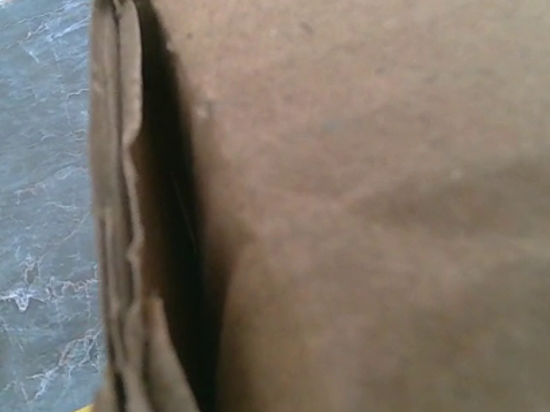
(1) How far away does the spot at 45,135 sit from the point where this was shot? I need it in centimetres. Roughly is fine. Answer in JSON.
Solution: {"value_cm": 22}
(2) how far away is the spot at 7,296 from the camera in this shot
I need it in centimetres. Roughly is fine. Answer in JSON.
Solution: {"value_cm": 19}
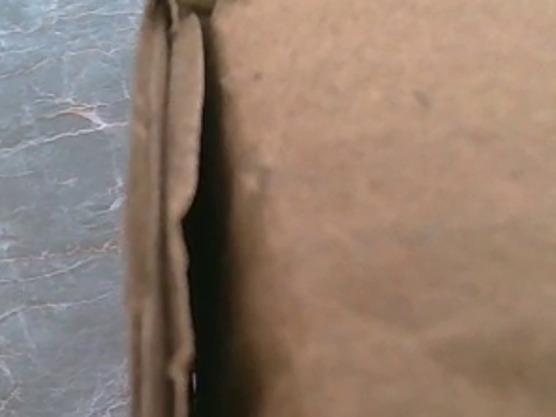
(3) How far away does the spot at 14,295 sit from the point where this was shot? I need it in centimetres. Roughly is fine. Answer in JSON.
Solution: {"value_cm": 20}
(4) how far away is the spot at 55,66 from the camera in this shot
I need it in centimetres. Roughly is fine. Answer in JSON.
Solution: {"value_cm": 25}
